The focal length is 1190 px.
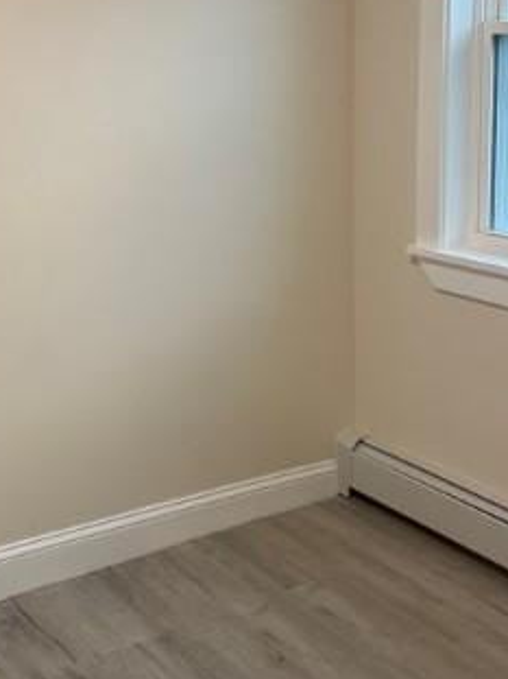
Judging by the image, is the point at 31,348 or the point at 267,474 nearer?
the point at 31,348

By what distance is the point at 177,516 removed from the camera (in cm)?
328

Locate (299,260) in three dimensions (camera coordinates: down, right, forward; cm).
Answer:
(-22, 12, 340)

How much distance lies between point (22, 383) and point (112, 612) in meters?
0.61

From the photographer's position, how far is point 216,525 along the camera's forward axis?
3373 mm

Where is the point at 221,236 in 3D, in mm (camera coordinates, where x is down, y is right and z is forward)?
(-276, -90, 3219)

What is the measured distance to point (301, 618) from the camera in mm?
2925

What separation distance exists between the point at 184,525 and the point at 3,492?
0.56m

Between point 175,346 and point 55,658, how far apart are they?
2.92 ft

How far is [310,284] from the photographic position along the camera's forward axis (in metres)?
3.44

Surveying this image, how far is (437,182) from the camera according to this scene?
317cm

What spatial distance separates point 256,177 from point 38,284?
0.70 m

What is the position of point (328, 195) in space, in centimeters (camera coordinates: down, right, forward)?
(-41, 21, 342)

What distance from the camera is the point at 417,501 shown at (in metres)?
3.37

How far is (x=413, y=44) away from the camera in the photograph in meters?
3.17

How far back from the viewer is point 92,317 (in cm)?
303

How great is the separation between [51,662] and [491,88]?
178cm

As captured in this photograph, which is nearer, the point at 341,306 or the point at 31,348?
the point at 31,348

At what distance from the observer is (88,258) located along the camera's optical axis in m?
2.99

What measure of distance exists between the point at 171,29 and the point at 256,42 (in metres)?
0.27
